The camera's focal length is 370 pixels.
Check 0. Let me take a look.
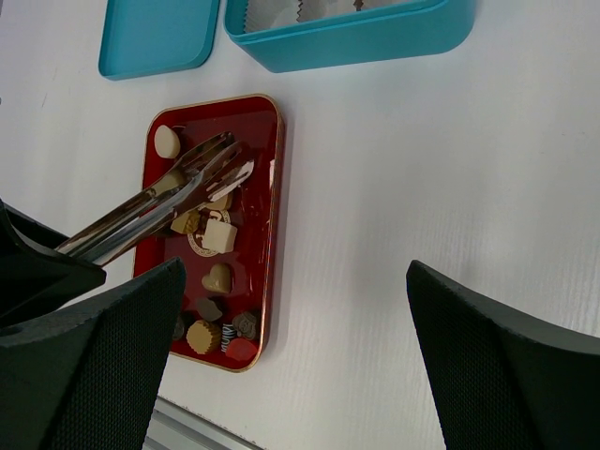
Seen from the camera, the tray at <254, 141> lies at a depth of 13.3 inches.
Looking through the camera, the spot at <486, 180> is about 9.6 inches away.
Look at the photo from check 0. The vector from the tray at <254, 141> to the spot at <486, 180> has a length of 7.8 inches.
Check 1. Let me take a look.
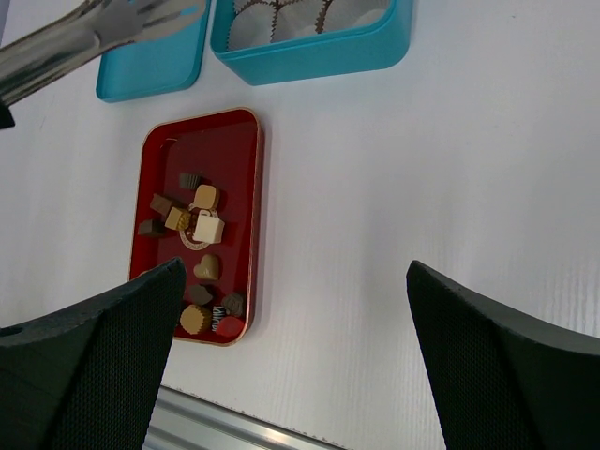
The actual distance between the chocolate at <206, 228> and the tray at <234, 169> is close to 2.8 inches.
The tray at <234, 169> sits 15.4 inches from the camera.
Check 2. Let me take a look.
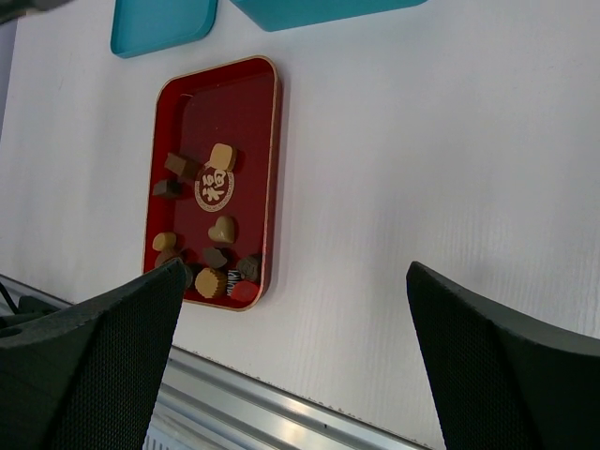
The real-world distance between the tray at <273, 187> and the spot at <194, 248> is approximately 4.7 inches.
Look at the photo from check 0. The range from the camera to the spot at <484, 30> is 10.0 inches.
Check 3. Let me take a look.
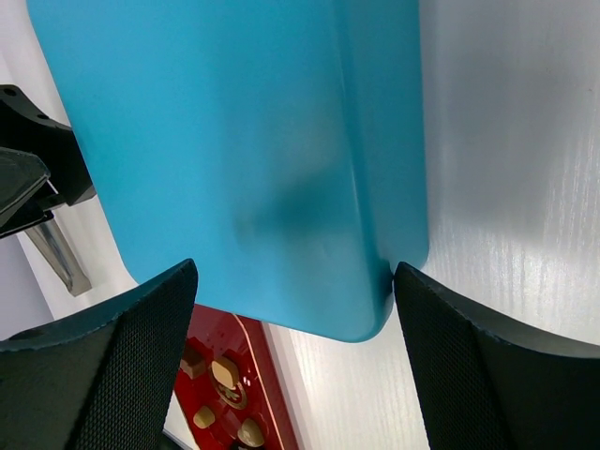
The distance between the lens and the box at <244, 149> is 5.4 inches.
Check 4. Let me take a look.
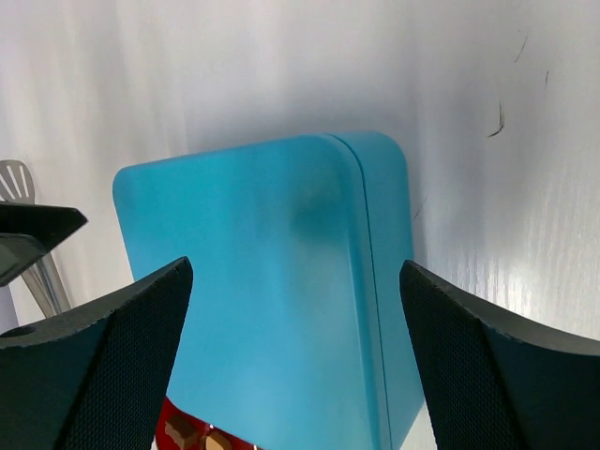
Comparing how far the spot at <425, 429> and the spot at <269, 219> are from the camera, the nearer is the spot at <269, 219>.
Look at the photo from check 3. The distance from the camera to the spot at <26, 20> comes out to 14.1 inches.
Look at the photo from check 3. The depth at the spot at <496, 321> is 3.4 inches.
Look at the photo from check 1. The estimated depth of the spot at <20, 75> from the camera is 8.6 inches.
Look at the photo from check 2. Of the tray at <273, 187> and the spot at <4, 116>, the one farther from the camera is the spot at <4, 116>.
